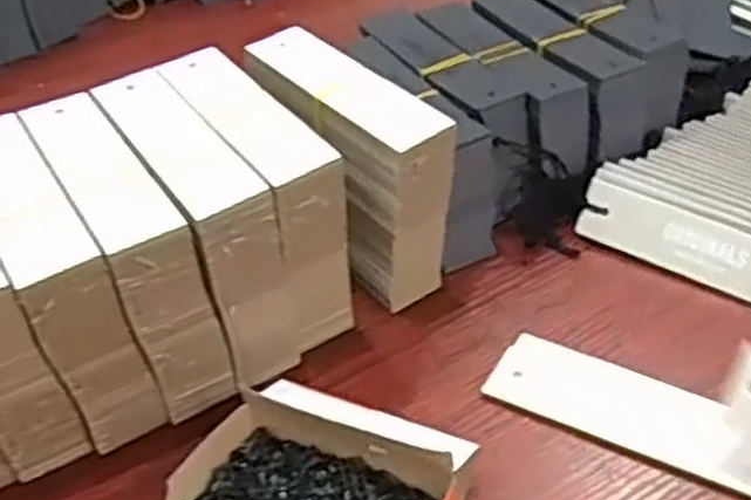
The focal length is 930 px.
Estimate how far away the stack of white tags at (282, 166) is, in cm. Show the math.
Opposite edges: (209, 46), (354, 326)
True size ≈ 15.6 cm
Size in the image = √((354 − 209)² + (326 − 46)²) = 315 px
Distance = focal length × true size / size in the image = 930 × 15.6 / 315 = 46.1 cm
